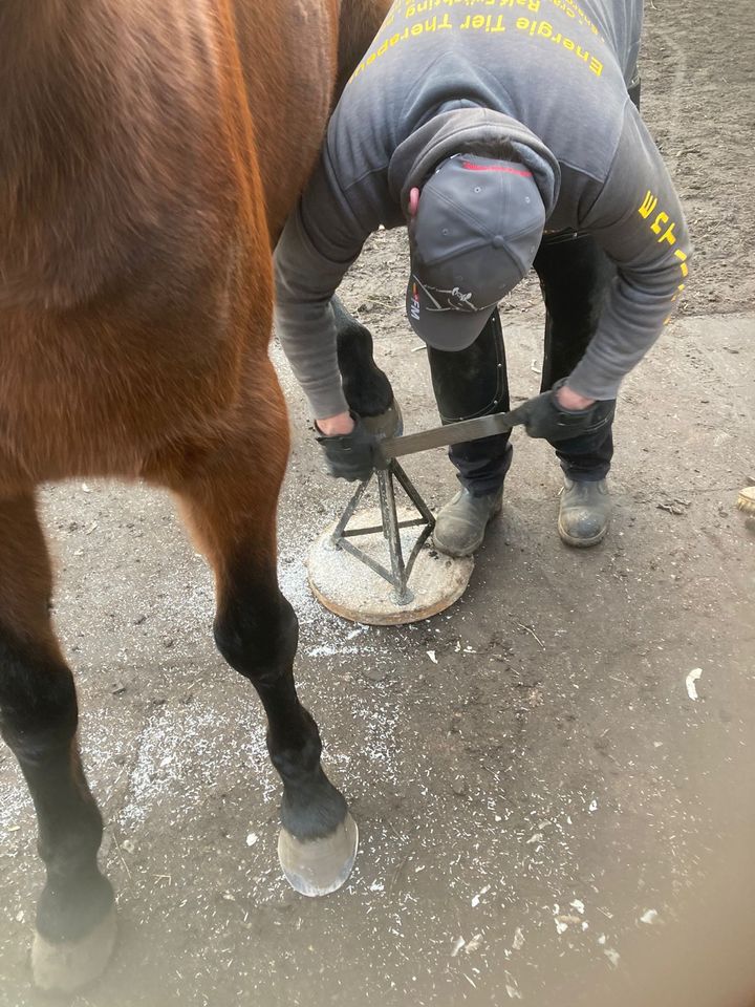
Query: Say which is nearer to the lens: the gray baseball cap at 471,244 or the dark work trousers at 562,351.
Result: the gray baseball cap
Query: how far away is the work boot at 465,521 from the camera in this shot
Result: approx. 2.4 meters
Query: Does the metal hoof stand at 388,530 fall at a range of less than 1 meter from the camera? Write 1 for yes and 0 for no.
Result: 0
